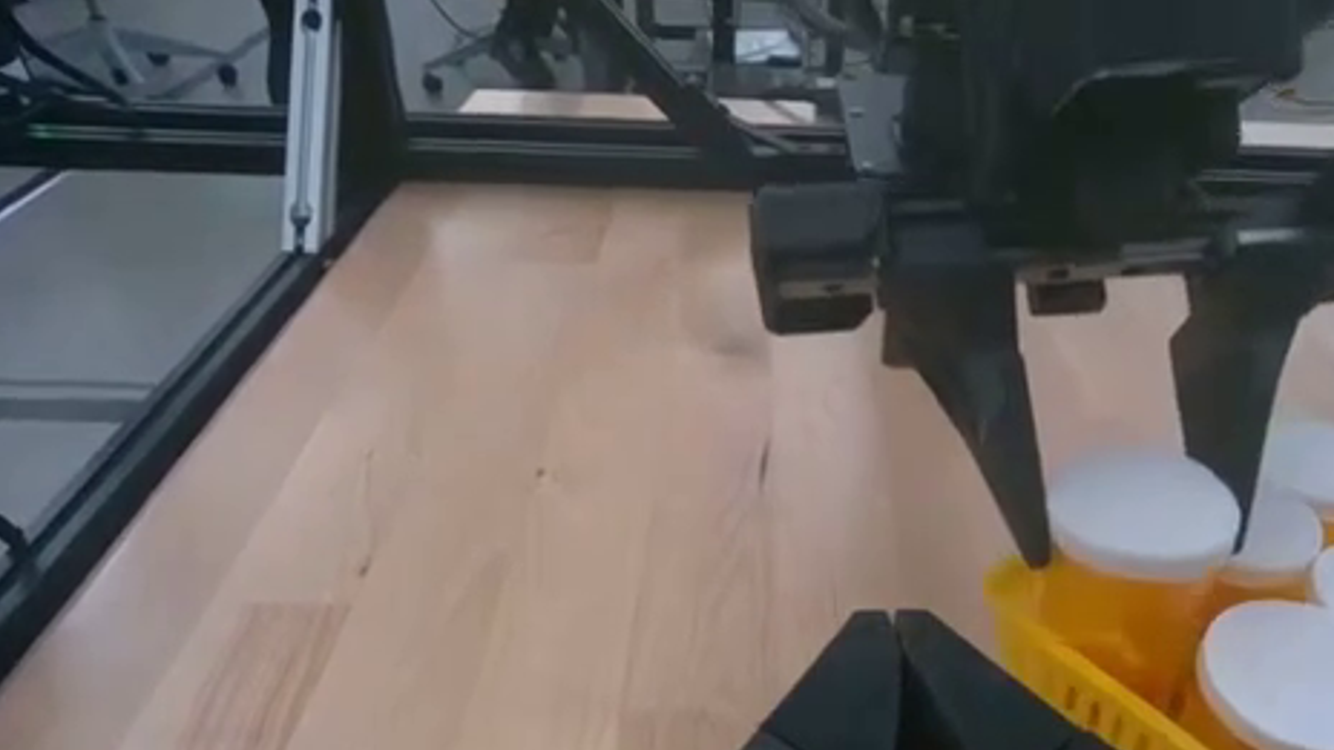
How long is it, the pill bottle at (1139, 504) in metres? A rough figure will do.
0.06
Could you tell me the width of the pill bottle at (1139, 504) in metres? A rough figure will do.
0.04
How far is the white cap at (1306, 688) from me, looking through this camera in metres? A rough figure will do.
0.22
